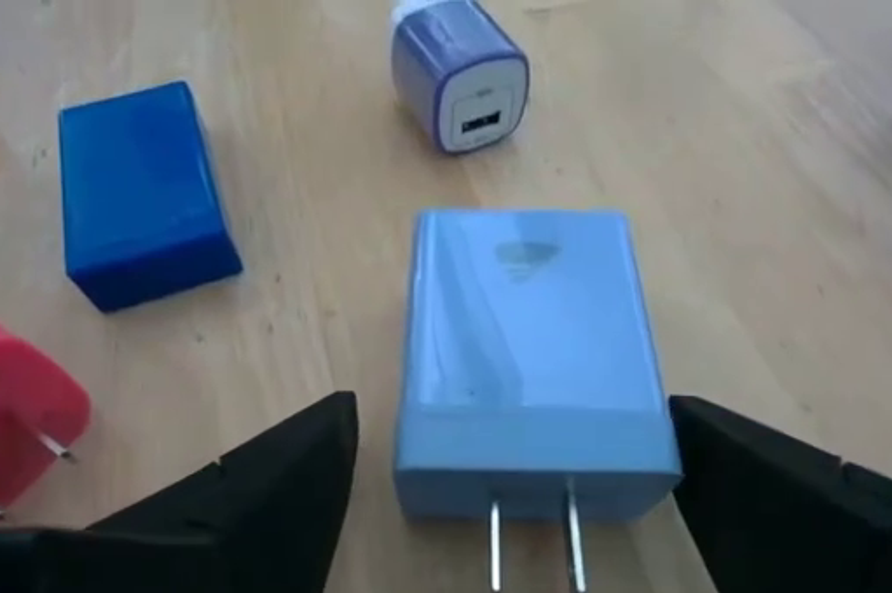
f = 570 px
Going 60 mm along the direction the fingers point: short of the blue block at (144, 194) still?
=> No.
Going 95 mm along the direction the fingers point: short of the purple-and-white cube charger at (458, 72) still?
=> No.
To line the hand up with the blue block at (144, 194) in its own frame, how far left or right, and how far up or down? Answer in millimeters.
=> Left: 82 mm, up: 36 mm.
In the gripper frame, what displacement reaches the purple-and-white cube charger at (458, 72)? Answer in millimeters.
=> Left: 9 mm, up: 63 mm, forward: 58 mm.
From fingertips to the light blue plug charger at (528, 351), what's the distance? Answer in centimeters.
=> ~1.9 cm.
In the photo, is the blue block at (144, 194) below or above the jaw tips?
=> Above.
